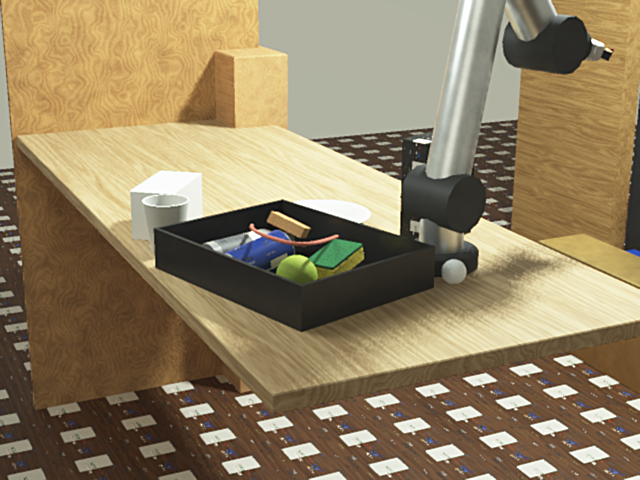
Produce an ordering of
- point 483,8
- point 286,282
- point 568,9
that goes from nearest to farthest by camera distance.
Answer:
1. point 286,282
2. point 483,8
3. point 568,9

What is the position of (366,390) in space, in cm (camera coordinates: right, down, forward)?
(6.5, 21.0, 148.2)

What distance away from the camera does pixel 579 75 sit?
4.43 m

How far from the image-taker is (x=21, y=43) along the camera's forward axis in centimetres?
291.7

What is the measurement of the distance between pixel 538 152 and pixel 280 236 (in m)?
3.13

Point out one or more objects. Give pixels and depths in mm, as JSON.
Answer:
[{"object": "sponge", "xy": [337, 257], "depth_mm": 1801}, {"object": "ball", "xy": [453, 271], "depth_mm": 1808}]

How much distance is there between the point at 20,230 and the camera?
305.9 cm

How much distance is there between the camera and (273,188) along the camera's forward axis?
8.017 ft

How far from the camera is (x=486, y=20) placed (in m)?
1.80

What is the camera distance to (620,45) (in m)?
4.18

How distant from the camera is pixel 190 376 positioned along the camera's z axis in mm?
3434

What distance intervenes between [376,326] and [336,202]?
0.64 metres

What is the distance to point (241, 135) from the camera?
3001 mm

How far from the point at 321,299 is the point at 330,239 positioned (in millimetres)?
215

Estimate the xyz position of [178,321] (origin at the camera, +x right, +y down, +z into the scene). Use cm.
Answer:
(-44.8, 25.8, 336.1)

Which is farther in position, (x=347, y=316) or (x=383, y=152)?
(x=383, y=152)

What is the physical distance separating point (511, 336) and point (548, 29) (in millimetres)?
586

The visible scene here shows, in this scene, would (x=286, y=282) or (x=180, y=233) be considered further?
(x=180, y=233)
